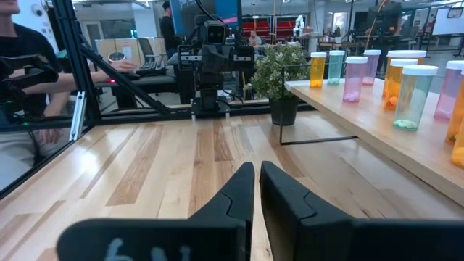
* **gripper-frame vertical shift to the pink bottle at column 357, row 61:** up by 3.3 cm
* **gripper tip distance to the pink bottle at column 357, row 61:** 28.3 cm
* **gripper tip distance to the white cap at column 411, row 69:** 21.5 cm
